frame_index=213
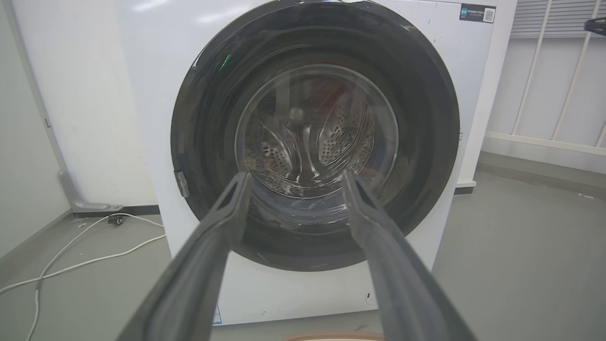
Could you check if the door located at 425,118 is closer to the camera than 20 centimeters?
Nope.
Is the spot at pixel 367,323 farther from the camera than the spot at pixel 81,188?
Nope.
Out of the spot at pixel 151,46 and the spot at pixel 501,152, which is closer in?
The nearer to the camera, of the spot at pixel 151,46 and the spot at pixel 501,152, is the spot at pixel 151,46.
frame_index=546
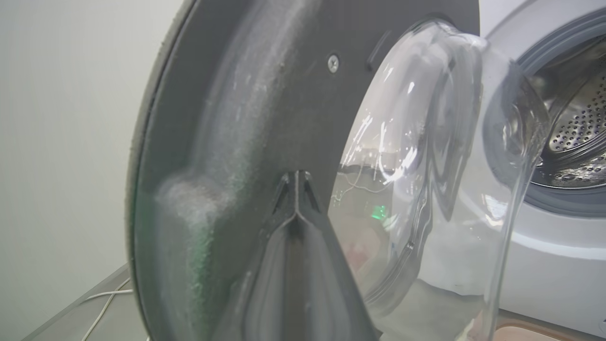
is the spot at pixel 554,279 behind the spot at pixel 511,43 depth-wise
Yep.
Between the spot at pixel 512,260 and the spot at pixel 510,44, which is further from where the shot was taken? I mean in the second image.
Checking the spot at pixel 510,44 against the spot at pixel 512,260, the farther from the camera turns out to be the spot at pixel 512,260.
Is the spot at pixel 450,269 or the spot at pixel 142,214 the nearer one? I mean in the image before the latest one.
In the comparison between the spot at pixel 450,269 and the spot at pixel 142,214, the closer to the camera is the spot at pixel 450,269.
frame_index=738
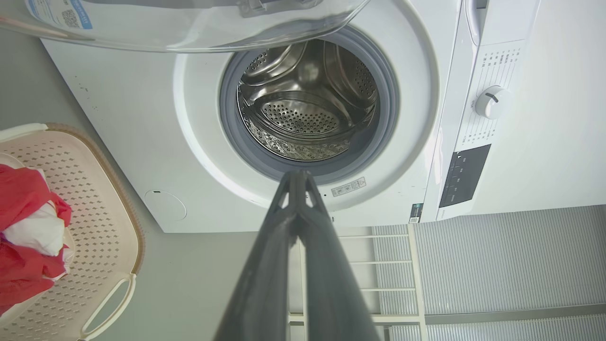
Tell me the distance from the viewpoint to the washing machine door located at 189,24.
The distance between the lens and the washing machine door located at 189,24 is 37.1 centimeters.
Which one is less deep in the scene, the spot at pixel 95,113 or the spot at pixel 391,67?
In the depth comparison of the spot at pixel 95,113 and the spot at pixel 391,67, the closer one is the spot at pixel 391,67.
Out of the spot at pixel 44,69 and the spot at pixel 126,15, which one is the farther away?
As for the spot at pixel 44,69 and the spot at pixel 126,15, the farther away is the spot at pixel 44,69.
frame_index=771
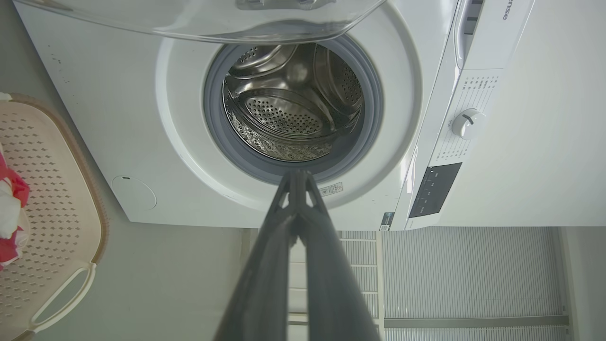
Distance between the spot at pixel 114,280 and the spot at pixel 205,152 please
The spot at pixel 114,280 and the spot at pixel 205,152 sit about 46.7 centimeters from each other.
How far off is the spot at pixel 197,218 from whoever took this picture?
The spot at pixel 197,218 sits 60.4 centimeters from the camera.
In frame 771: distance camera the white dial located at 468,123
The camera is separated from the white dial located at 468,123 by 41.8 centimeters.
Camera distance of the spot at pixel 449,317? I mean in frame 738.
The camera's distance to the spot at pixel 449,317 comes out to 151.6 centimeters.
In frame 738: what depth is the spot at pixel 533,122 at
The distance from the camera to the spot at pixel 533,122 is 45.4 centimeters.
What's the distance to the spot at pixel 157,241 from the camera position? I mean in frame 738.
The spot at pixel 157,241 is at a depth of 68.0 centimeters.
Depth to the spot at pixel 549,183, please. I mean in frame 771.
The picture puts the spot at pixel 549,183 at a depth of 55.7 centimeters.
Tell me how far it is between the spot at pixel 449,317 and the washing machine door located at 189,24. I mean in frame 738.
From the spot at pixel 449,317 to the washing machine door located at 189,24 it is 208.0 centimeters.
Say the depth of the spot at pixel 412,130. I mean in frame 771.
The camera's distance to the spot at pixel 412,130 comes out to 44.8 centimeters.
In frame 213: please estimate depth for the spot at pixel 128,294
The spot at pixel 128,294 has a depth from the camera of 69.9 centimeters.
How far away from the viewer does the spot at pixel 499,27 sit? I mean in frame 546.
In camera coordinates, the spot at pixel 499,27 has a depth of 33.6 centimeters.
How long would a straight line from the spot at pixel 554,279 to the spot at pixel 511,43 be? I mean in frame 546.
The Euclidean distance from the spot at pixel 554,279 to the spot at pixel 511,43 measures 47.1 centimeters.
